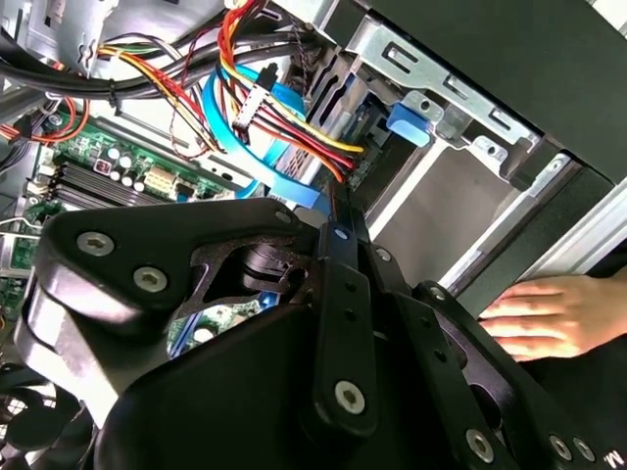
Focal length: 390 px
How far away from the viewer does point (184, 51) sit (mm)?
That's 264 mm.
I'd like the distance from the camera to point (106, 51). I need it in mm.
I'd estimate 214 mm.
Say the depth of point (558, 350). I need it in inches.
15.8 in.
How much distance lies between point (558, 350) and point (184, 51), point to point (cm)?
Around 44.6 cm.
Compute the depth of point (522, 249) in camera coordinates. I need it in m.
Maybe 0.167 m.
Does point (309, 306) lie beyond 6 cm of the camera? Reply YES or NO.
YES
